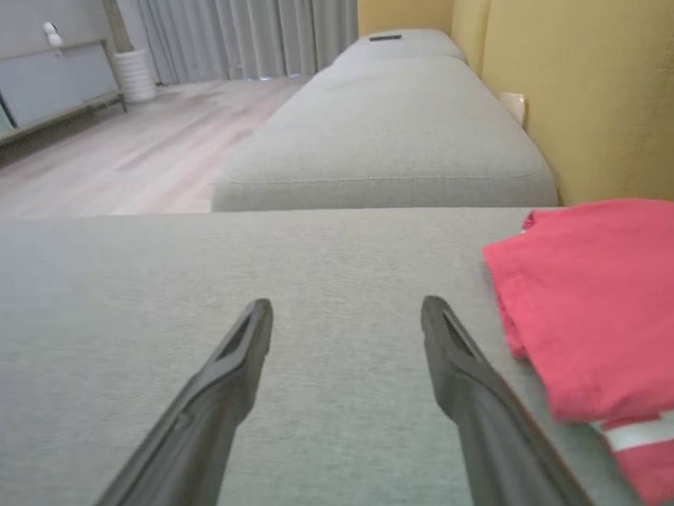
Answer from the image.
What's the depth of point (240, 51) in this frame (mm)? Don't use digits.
Three thousand five hundred seventy-four millimetres
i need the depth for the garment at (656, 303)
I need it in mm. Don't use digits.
One hundred seventy-seven millimetres
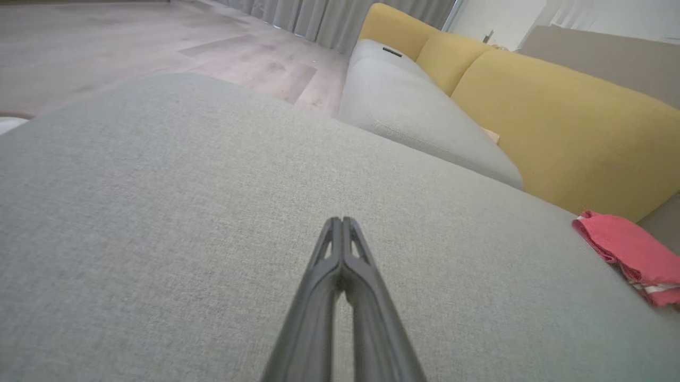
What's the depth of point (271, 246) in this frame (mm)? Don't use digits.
Two hundred six millimetres
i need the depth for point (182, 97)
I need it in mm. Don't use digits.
Three hundred thirty-nine millimetres
